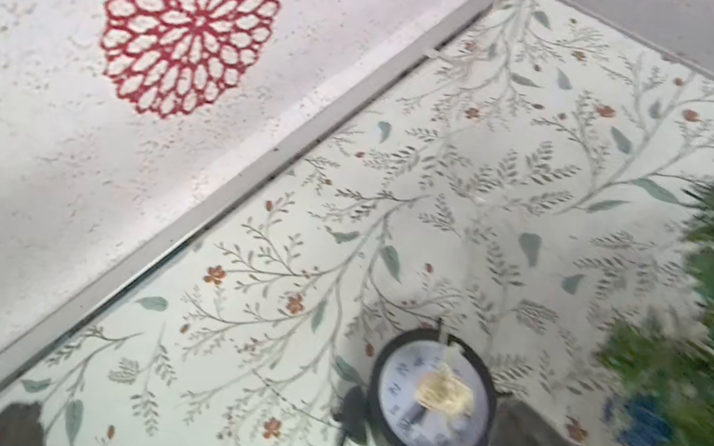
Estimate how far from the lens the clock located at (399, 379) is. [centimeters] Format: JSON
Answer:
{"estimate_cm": 41.2}
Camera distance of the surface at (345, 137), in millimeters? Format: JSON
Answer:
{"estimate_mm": 549}
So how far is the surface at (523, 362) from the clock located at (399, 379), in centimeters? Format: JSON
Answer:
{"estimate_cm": 9.9}
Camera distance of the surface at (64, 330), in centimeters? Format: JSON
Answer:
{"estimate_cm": 45.6}
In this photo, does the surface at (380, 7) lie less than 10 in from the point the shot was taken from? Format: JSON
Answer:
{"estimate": false}
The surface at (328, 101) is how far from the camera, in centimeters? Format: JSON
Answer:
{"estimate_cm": 55.7}
